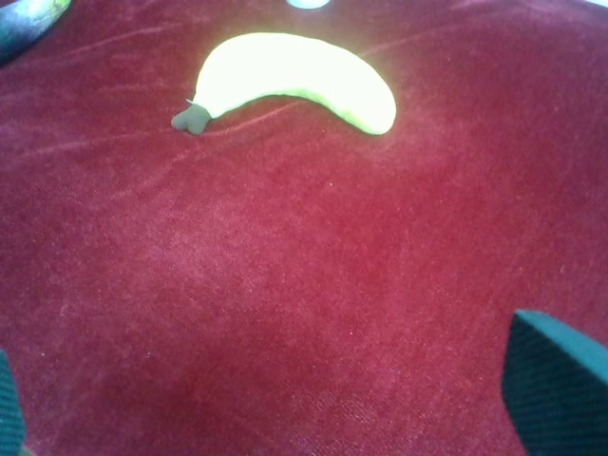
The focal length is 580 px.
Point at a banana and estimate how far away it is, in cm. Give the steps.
Location: (252, 66)
Opposite edges: (197, 83), (386, 83)
Size in the image = 386 - 197 = 189 px
Physical size: about 15.9 cm
Depth = focal length * physical size / size in the image = 580 * 15.9 / 189 = 48.8 cm
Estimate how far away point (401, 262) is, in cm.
41.0
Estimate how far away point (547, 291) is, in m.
0.39
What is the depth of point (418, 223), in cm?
42.8
